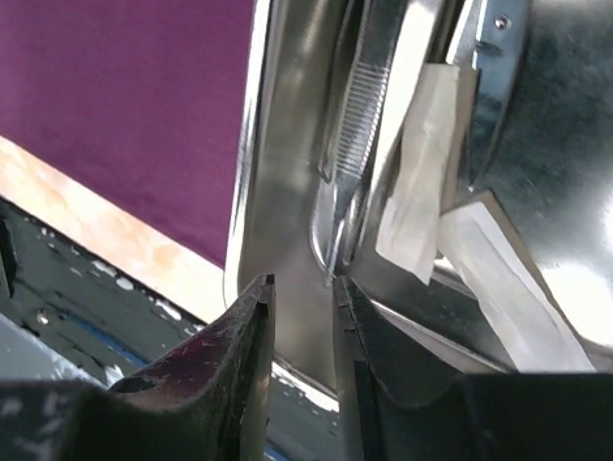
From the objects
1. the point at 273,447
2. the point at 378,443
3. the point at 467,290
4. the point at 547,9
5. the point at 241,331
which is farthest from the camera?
the point at 273,447

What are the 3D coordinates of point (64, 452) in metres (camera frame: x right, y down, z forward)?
(-0.015, 0.014, 0.032)

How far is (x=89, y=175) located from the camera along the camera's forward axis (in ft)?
0.818

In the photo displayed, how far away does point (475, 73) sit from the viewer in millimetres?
134

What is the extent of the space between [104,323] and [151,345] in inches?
1.55

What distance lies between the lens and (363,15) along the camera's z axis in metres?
0.139

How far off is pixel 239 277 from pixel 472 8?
0.103m

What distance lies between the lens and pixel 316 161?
174 millimetres

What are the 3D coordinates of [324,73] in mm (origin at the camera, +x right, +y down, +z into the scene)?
(5, -47, 153)

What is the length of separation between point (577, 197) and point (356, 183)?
0.217ft

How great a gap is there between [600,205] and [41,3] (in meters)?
0.222

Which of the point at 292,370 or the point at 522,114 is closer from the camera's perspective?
the point at 522,114

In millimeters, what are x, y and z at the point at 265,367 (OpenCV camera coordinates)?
(-9, 31, 119)

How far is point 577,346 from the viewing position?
0.160 m

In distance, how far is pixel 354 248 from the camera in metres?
0.187

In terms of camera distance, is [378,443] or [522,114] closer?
[378,443]

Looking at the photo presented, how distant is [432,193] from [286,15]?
0.071 m

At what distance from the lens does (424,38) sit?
0.135m

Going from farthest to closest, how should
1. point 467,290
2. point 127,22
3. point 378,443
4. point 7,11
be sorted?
point 7,11 → point 127,22 → point 467,290 → point 378,443

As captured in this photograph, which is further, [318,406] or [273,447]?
[273,447]

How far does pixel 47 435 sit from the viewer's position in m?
0.032

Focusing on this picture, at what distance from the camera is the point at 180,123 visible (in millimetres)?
203

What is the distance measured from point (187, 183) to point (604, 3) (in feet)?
0.529
